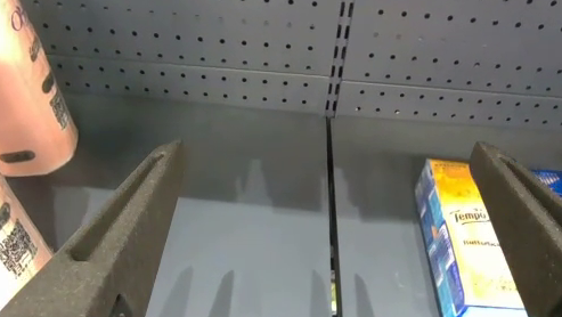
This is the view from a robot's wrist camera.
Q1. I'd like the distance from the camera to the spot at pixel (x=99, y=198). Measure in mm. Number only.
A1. 366

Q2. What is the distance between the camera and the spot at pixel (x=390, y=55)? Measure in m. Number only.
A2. 0.427

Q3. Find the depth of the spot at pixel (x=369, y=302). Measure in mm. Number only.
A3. 301

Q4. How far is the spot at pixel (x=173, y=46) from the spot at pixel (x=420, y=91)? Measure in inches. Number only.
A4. 11.8

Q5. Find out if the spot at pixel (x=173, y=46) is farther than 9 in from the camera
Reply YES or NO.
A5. YES

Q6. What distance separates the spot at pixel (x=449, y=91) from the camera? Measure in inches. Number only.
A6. 17.8

